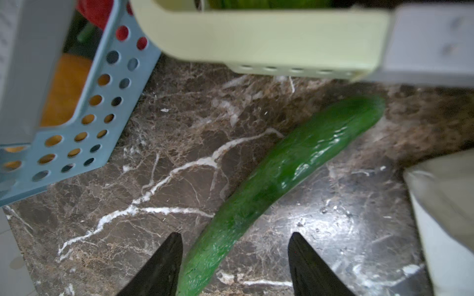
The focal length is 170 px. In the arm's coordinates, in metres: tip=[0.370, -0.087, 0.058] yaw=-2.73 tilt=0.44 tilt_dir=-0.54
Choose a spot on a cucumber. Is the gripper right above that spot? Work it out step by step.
Cucumber: pixel (282, 169)
Where the gripper would land: (241, 223)
Offset right in the picture ≈ 0.026 m
Offset up in the picture ≈ 0.038 m
Picture right, in the arm's axes = (cos(yaw), sin(yaw)) = (cos(-2.73), sin(-2.73)) = (-0.916, -0.400)
Picture up, in the arm's axes = (-sin(yaw), cos(yaw)) = (0.400, -0.916)
Move = offset right × picture right + offset up × picture up = 0.026 × (-0.916, -0.400) + 0.038 × (0.400, -0.916) = (-0.009, -0.045) m
Goal = tip + move = (0.370, -0.087) + (-0.009, -0.045) = (0.361, -0.132) m
Length of the move = √((-0.009)² + (-0.045)²) = 0.046 m
Lined up (within 0.02 m)? 0.046 ≥ 0.02, so no
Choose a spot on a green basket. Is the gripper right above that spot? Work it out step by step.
Green basket: pixel (256, 38)
Where the gripper would land: (241, 223)
Offset right in the picture ≈ 0.018 m
Offset up in the picture ≈ 0.081 m
Picture right, in the arm's axes = (cos(yaw), sin(yaw)) = (cos(-2.73), sin(-2.73)) = (-0.916, -0.400)
Picture up, in the arm's axes = (-sin(yaw), cos(yaw)) = (0.400, -0.916)
Move = offset right × picture right + offset up × picture up = 0.018 × (-0.916, -0.400) + 0.081 × (0.400, -0.916) = (0.016, -0.081) m
Goal = tip + move = (0.370, -0.087) + (0.016, -0.081) = (0.386, -0.168) m
Length of the move = √(0.016² + (-0.081)²) = 0.083 m
Lined up (within 0.02 m)? 0.083 ≥ 0.02, so no
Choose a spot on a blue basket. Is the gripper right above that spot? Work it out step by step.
Blue basket: pixel (76, 143)
Where the gripper would land: (241, 223)
Offset right in the picture ≈ -0.112 m
Offset up in the picture ≈ 0.052 m
Picture right, in the arm's axes = (cos(yaw), sin(yaw)) = (cos(-2.73), sin(-2.73)) = (-0.916, -0.400)
Picture up, in the arm's axes = (-sin(yaw), cos(yaw)) = (0.400, -0.916)
Move = offset right × picture right + offset up × picture up = -0.112 × (-0.916, -0.400) + 0.052 × (0.400, -0.916) = (0.123, -0.003) m
Goal = tip + move = (0.370, -0.087) + (0.123, -0.003) = (0.493, -0.090) m
Length of the move = √(0.123² + (-0.003)²) = 0.123 m
Lined up (within 0.02 m)? 0.123 ≥ 0.02, so no
